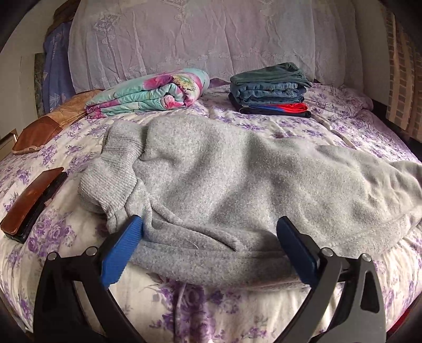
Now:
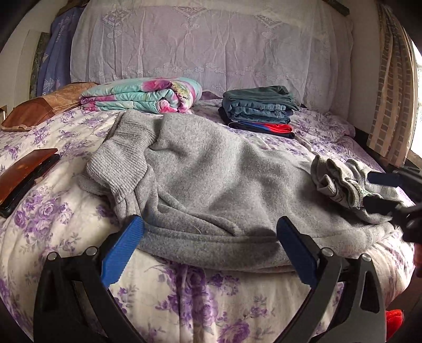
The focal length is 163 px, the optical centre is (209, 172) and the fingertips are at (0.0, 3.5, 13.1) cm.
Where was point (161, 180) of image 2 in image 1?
[155, 192]
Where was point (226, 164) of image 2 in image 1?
[228, 164]
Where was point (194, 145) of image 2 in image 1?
[187, 148]
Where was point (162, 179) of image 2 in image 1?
[156, 191]
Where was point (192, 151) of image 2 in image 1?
[185, 155]
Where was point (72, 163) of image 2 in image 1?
[77, 180]
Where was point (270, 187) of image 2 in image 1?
[280, 189]
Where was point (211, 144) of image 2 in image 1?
[207, 145]
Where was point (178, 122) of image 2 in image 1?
[166, 126]
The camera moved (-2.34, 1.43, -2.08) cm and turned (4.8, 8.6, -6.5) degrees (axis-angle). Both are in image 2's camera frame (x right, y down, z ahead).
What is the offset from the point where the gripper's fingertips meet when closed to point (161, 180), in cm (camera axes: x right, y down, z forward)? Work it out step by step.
Match in image 1: (155, 192)
Lens distortion: small
With the camera's turn undone = (155, 192) rotated by (-4.8, -8.6, 6.5) degrees = (122, 200)
Parallax in x = 122 - 161 = -39 px
Pixels from centre = 122 - 209 = -87 px
Depth = (focal length * move right - pixels from centre * move ahead) / parallax = (163 * (-2.34) - (-87) * (-2.08)) / (-39) = (-381.42 - 180.96) / (-39) = -562.38 / (-39) = 14.4 cm
Right of the camera ≈ -4.5 cm
Down from the camera ≈ 0.7 cm
From the fingertips = (right, down, depth) - fingertips = (-4.5, 0.7, 14.4) - (0.0, 3.5, 13.1) = (-4.5, -2.8, 1.3) cm
Between the fingers? no
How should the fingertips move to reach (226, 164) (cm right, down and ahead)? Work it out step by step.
Match in image 1: (228, 164)
Lens distortion: small
With the camera's turn undone = (228, 164) rotated by (-4.8, -8.6, 6.5) degrees = (203, 178)
Parallax in x = 203 - 226 = -23 px
Pixels from centre = 203 - 209 = -6 px
Depth = (focal length * move right - pixels from centre * move ahead) / parallax = (163 * (-2.34) - (-6) * (-2.08)) / (-23) = (-381.42 - 12.48) / (-23) = -393.9 / (-23) = 17.1 cm
Right of the camera = (x - centre x) * depth / focal length = (226 - 209) * 17.1 / 163 = 1.8 cm
Down from the camera = (y - centre y) * depth / focal length = (164 - 172) * 17.1 / 163 = -0.8 cm
From the fingertips = (right, down, depth) - fingertips = (1.8, -0.8, 17.1) - (0.0, 3.5, 13.1) = (1.8, -4.3, 4.0) cm
Between the fingers? no
